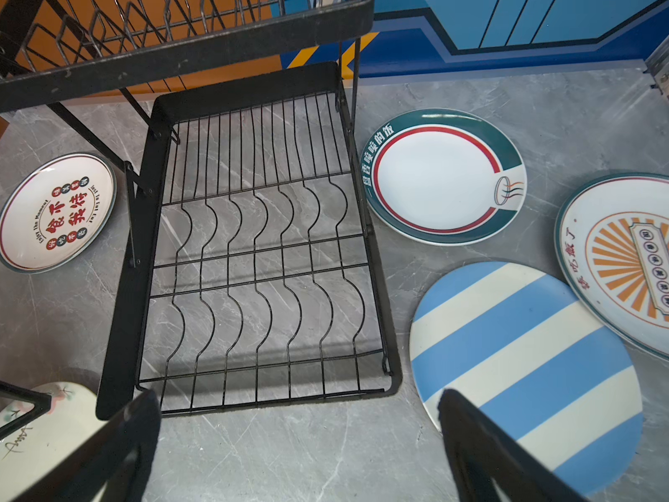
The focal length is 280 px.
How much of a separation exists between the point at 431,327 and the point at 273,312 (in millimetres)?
181

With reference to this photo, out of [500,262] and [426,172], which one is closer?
[500,262]

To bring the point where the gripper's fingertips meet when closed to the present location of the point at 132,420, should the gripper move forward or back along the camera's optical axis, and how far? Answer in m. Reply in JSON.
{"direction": "back", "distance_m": 0.020}

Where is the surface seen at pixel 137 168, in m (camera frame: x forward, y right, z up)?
(0.432, -0.333, 0.130)

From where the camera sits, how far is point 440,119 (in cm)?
41.9

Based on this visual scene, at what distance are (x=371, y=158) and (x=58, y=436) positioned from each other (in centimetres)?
50.5

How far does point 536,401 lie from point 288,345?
24.8cm

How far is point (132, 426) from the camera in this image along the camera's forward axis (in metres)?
0.074

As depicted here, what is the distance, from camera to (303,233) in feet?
1.237

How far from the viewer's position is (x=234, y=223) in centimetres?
38.6

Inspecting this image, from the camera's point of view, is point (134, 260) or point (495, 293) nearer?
point (134, 260)

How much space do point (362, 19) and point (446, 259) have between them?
266 millimetres

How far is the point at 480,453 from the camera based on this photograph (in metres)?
0.081

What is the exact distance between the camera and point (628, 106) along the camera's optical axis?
437 millimetres

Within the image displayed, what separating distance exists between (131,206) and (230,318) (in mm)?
175

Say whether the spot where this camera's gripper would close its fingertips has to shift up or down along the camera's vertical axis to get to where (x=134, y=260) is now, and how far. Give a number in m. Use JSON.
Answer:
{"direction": "up", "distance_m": 0.037}

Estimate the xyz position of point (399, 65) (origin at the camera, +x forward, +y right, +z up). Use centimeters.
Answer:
(49.2, 10.7, 29.8)

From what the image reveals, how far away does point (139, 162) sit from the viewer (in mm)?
436

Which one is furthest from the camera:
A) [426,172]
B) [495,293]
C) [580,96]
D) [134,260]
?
[580,96]

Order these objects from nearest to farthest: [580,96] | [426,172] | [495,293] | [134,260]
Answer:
[134,260]
[495,293]
[426,172]
[580,96]

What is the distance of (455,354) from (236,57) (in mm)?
323

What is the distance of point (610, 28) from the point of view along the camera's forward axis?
45.6 centimetres

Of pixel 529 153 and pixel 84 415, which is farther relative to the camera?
pixel 529 153

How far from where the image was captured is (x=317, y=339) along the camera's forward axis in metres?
0.330

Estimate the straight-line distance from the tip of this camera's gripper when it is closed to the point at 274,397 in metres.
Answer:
0.243

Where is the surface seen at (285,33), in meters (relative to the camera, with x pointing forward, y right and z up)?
(0.162, -0.030, 0.121)

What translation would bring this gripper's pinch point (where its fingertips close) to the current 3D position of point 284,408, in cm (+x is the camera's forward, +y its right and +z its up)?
(21.1, -4.2, -11.2)
